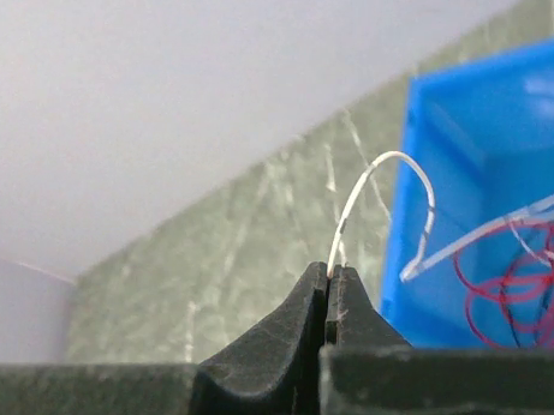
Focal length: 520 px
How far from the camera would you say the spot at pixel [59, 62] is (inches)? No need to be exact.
Approx. 21 inches
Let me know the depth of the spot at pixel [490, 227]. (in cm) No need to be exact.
Approx. 39 centimeters
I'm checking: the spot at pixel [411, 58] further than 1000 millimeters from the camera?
No
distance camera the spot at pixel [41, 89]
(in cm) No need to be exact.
Approx. 57 centimeters
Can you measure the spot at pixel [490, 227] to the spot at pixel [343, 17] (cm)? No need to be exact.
Approx. 25 centimeters
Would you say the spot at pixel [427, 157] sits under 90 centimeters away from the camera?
Yes
